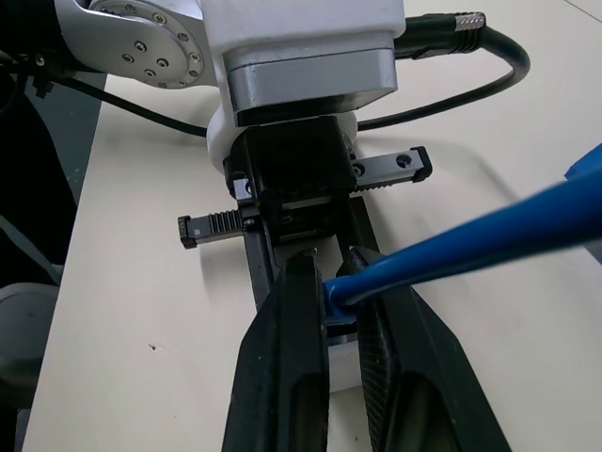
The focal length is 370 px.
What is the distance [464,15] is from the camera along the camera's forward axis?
0.366 feet

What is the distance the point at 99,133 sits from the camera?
247mm

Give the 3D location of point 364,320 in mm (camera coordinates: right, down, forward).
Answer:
(14, 20, 77)

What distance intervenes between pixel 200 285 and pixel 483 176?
17.0cm

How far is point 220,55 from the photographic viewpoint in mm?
83

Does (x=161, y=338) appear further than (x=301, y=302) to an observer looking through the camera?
Yes

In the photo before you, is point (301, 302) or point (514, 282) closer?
point (301, 302)

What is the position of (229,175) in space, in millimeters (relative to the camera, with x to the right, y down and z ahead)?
(-24, -18, 135)

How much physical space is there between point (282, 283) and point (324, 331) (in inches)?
0.56

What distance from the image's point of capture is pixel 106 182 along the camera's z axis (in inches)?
8.82

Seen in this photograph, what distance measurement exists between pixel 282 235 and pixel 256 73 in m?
0.073

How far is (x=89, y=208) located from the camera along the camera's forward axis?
0.703 ft

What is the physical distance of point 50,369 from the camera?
6.47 inches

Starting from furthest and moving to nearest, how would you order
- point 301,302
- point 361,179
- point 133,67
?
point 133,67 → point 361,179 → point 301,302

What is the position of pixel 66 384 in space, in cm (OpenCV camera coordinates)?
(-10.1, 7.0, 16.1)

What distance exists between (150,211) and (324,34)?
0.161 m

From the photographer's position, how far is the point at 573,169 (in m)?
0.212

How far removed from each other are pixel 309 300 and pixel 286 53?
0.055m

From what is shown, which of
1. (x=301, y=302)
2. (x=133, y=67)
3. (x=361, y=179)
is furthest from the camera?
(x=133, y=67)

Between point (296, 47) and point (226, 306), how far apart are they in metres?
0.128

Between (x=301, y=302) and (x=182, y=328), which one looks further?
(x=182, y=328)

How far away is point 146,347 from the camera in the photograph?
0.168m

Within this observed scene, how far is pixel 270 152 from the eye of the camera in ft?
0.401
